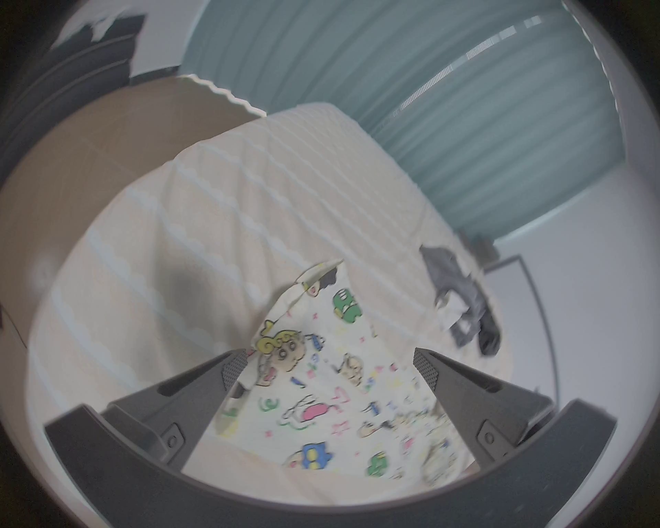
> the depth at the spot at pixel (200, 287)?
Looks like 16.0 centimeters.
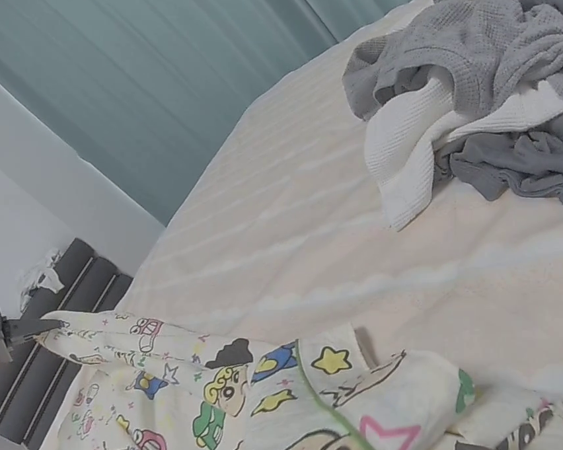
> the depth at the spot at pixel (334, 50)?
Looks like 102.5 centimeters.
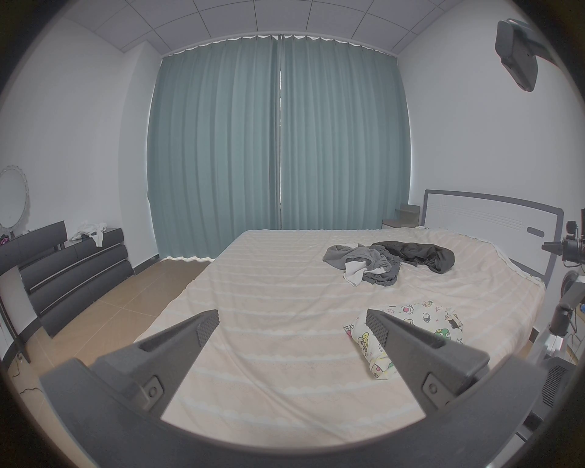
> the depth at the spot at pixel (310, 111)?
Looks like 145.0 centimeters.
